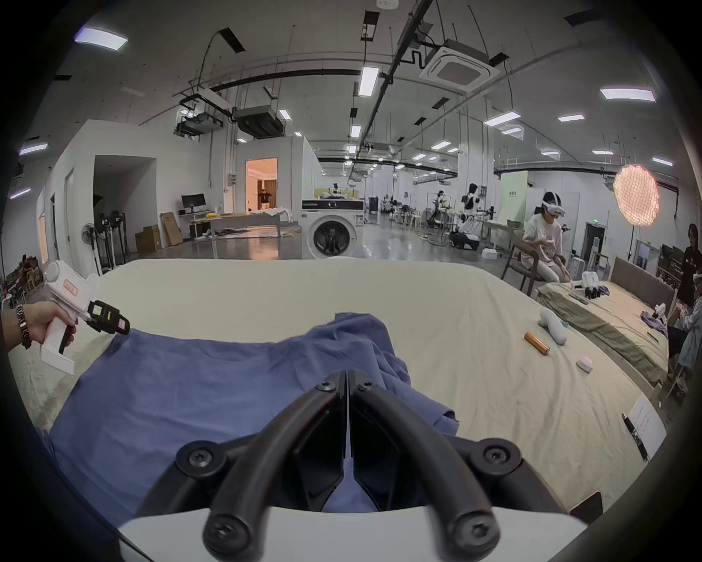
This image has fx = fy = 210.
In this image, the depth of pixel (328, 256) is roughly 2.01 meters.
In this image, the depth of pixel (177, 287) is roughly 0.53 meters.
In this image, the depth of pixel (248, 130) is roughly 4.39 meters.
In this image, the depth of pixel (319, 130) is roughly 7.10 meters.
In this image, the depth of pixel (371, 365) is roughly 0.25 meters.
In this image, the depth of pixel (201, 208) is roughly 4.80 meters.
